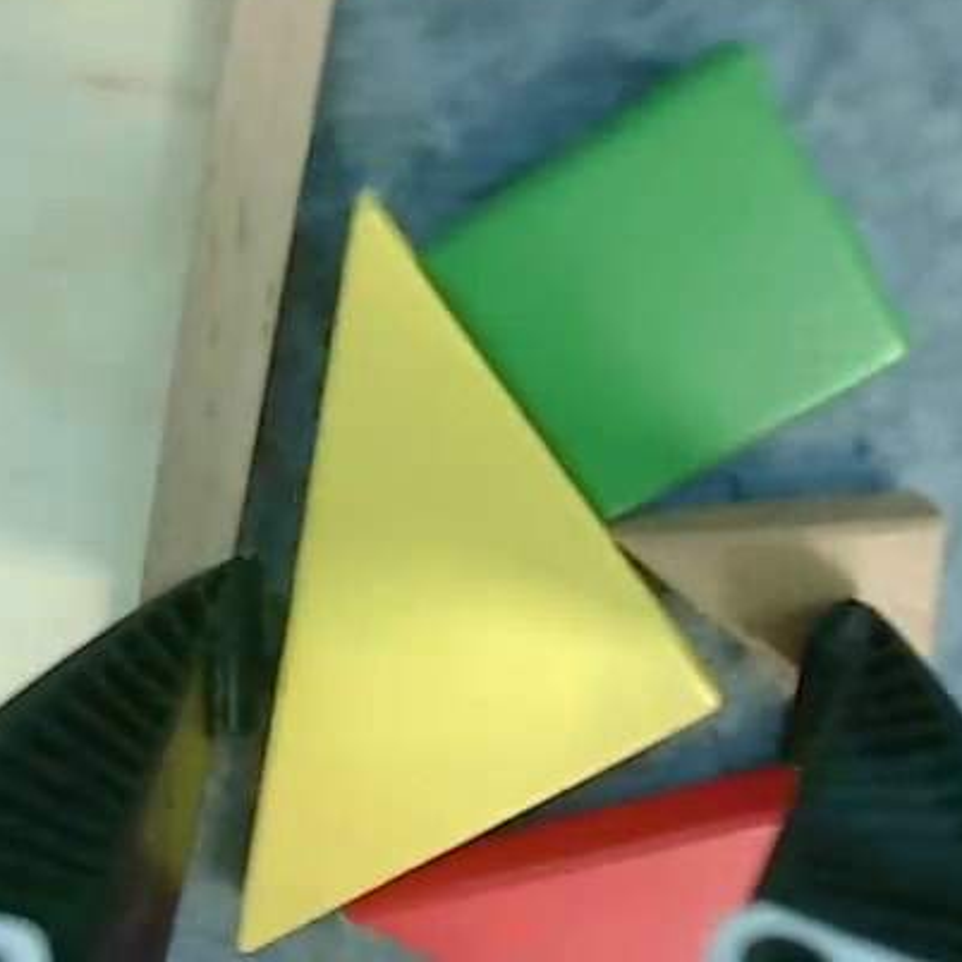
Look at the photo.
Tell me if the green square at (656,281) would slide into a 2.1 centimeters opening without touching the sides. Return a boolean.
false
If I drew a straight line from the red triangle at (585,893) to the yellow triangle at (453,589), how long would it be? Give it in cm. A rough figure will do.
Around 4 centimeters.
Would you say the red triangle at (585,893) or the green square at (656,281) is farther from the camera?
My answer is the red triangle.
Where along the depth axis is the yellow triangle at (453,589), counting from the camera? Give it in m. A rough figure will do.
0.11 meters or so.
